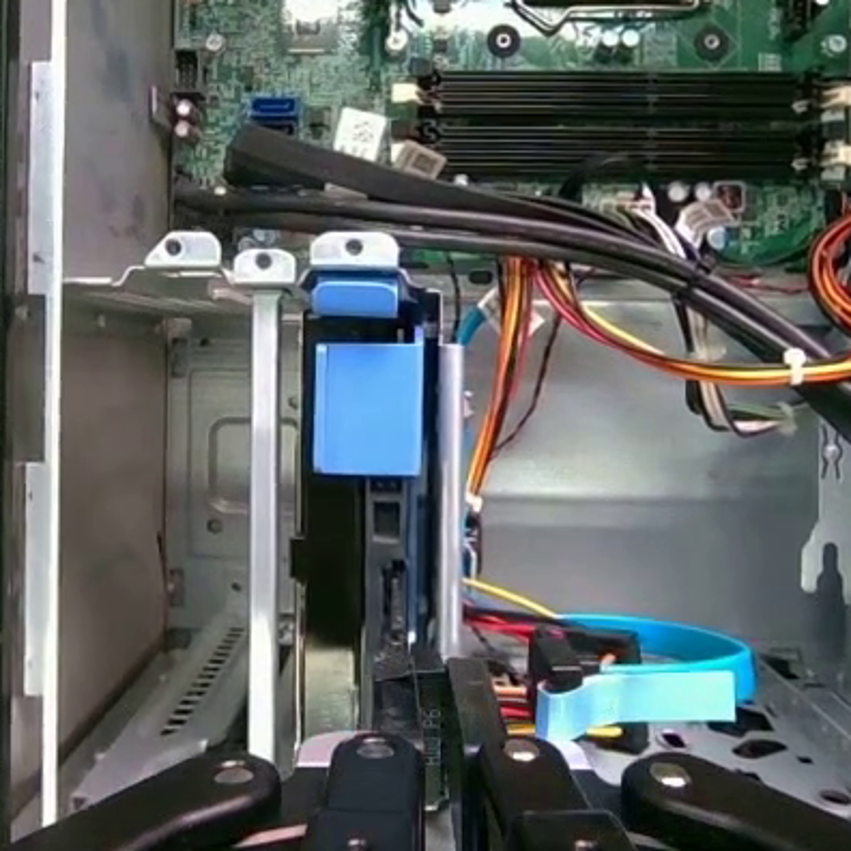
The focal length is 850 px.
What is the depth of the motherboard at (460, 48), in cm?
30.7
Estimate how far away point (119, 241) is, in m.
0.262
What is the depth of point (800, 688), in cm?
30.1
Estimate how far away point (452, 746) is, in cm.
12.3
